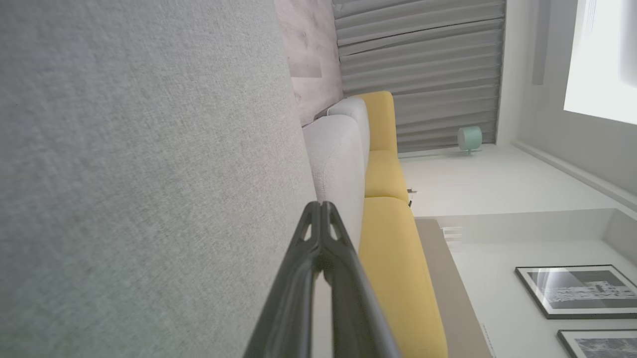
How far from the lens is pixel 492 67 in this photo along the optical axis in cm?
270.2

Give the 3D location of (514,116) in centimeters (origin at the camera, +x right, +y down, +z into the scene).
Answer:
(209.1, -79.1, 250.6)

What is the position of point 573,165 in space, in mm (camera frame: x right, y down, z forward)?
(2117, -207, 1910)

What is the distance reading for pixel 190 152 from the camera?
0.620 ft

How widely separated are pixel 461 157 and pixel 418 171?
556mm

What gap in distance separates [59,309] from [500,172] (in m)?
2.674

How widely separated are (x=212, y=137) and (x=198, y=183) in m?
0.044

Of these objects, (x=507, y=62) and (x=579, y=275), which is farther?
(x=507, y=62)

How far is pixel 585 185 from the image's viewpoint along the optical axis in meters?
1.732

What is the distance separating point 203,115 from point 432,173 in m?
2.420

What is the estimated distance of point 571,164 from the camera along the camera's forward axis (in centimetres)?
193.2

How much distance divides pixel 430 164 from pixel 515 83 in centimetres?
122.7

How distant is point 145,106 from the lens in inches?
6.05

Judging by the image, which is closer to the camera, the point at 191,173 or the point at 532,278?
the point at 191,173

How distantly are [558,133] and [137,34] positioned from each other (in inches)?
114.93

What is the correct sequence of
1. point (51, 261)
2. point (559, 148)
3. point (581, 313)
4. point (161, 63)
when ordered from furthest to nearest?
point (559, 148) → point (581, 313) → point (161, 63) → point (51, 261)

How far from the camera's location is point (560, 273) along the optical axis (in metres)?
1.325

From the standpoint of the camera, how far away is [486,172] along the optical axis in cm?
216.2

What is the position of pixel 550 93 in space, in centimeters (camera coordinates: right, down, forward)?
(204.0, -85.0, 202.7)

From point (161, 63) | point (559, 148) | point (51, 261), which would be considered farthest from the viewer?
point (559, 148)

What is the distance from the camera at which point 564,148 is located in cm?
197.4

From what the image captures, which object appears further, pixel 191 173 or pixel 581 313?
pixel 581 313

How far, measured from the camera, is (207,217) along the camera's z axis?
0.656 feet
